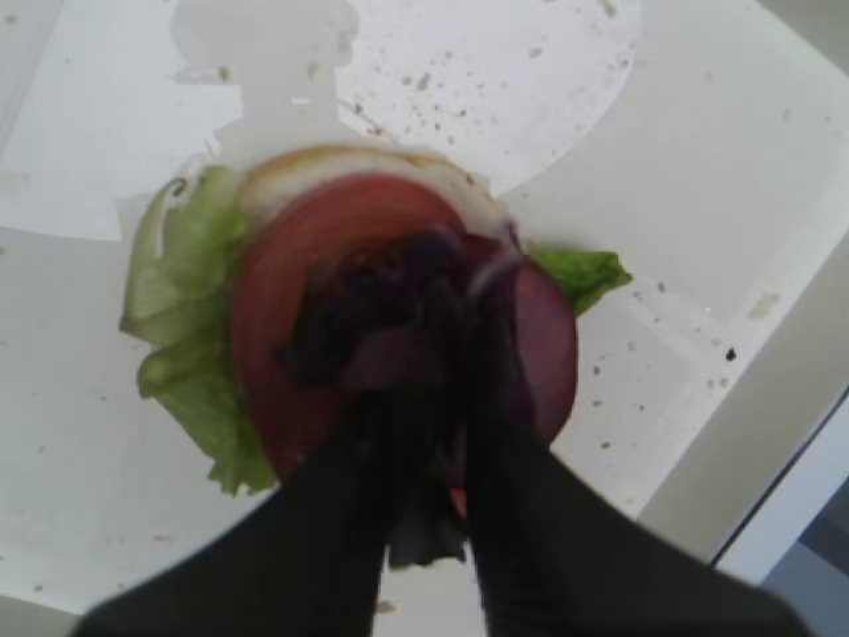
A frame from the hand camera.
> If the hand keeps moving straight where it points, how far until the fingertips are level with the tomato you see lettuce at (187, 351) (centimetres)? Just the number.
2.1
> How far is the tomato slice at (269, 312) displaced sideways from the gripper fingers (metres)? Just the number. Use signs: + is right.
-0.032
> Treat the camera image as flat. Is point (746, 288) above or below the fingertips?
Above
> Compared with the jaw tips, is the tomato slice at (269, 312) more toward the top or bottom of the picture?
Top
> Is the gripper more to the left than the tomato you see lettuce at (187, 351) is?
No
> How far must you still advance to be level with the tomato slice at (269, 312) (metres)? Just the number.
0.018
